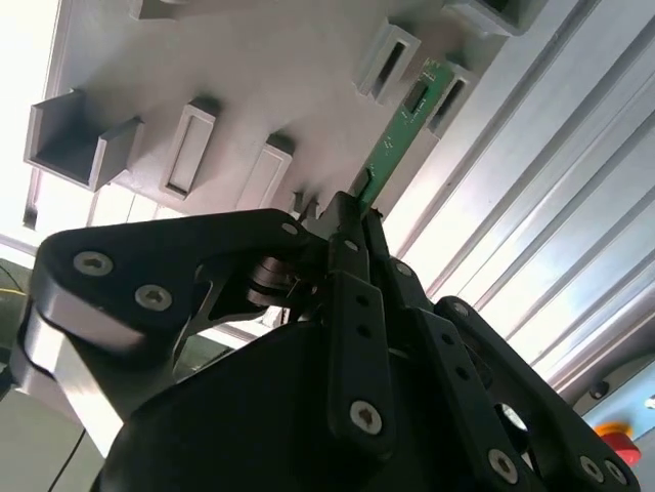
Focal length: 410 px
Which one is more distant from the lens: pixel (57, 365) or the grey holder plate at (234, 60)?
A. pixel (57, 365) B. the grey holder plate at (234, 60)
B
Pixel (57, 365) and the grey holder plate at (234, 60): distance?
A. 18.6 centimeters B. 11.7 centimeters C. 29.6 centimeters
A
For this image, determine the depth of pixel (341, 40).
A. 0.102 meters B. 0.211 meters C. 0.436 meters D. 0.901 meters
B
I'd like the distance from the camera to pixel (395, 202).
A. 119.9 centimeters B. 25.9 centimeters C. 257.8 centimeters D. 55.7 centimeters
B
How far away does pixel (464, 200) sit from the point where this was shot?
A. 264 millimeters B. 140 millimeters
A
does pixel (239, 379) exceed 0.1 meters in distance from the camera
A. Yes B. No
B
